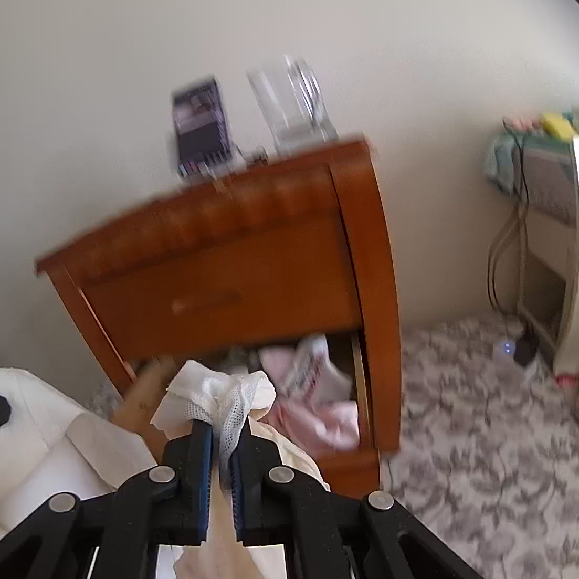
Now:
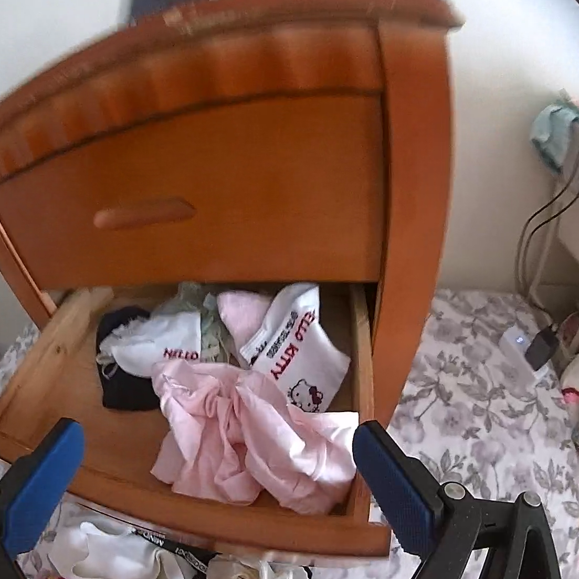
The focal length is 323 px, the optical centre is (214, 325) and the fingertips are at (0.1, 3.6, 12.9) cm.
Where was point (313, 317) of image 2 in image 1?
[324, 356]
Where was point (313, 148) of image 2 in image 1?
[305, 249]
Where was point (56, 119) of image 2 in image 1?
[145, 242]
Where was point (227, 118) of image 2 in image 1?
[252, 238]
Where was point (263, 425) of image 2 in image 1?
[298, 420]
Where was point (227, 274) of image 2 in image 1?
[261, 335]
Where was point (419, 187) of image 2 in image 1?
[372, 262]
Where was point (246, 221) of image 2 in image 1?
[271, 300]
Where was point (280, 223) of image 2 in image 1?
[292, 298]
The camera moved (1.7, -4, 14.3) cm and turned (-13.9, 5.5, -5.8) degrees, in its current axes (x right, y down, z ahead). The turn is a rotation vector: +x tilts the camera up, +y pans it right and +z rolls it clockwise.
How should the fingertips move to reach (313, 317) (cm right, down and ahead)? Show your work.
In image 1: (324, 356)
Lens distortion: too large to triangulate
Estimated depth ≈ 27.4 cm
Right of the camera ≈ 8.6 cm
Down from the camera ≈ -0.7 cm
From the fingertips = (right, down, depth) − fingertips = (8.6, -0.7, 27.4) − (0.1, 3.6, 12.9) = (8.5, -4.3, 14.5) cm
Is that point where the fingertips would close? no
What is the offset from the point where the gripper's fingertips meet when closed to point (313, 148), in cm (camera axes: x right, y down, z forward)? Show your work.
In image 1: (305, 249)
Lens distortion: too large to triangulate
Estimated depth ≈ 17.8 cm
Right of the camera ≈ 6.4 cm
Down from the camera ≈ -11.4 cm
From the fingertips = (right, down, depth) − fingertips = (6.4, -11.4, 17.8) − (0.1, 3.6, 12.9) = (6.3, -15.0, 4.9) cm
Is that point where the fingertips would close? no
